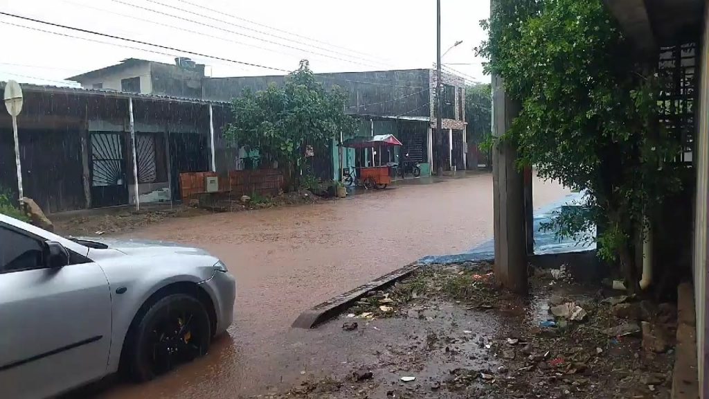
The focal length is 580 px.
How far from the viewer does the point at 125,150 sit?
733 inches

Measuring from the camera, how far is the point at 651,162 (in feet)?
15.2

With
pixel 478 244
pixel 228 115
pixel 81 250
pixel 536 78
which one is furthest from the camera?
pixel 228 115

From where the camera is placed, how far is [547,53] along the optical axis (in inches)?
184

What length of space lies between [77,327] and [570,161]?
424cm

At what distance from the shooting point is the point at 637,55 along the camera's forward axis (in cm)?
497

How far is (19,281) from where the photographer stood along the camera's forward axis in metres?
3.46

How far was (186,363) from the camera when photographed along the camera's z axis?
15.0ft

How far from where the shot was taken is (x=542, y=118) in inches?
197

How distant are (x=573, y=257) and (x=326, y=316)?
3.12m

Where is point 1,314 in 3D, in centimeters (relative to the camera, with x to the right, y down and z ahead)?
(-201, 65, 327)

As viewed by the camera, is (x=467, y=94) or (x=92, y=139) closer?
(x=92, y=139)

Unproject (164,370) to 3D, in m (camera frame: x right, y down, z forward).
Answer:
(-1.44, 1.29, 4.36)

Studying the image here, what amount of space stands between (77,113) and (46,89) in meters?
2.60

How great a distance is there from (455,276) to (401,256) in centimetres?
247

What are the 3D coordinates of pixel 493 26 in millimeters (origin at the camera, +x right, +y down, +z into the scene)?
(1434, -1785, 5949)

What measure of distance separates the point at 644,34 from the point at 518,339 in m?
2.69

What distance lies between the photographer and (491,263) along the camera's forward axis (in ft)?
23.9

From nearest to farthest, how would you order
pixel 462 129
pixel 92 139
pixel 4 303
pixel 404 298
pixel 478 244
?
pixel 4 303 → pixel 404 298 → pixel 478 244 → pixel 92 139 → pixel 462 129

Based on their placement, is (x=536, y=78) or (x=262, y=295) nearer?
(x=536, y=78)

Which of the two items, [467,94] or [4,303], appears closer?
[4,303]

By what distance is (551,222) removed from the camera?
622 cm

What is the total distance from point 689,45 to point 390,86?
33783 mm
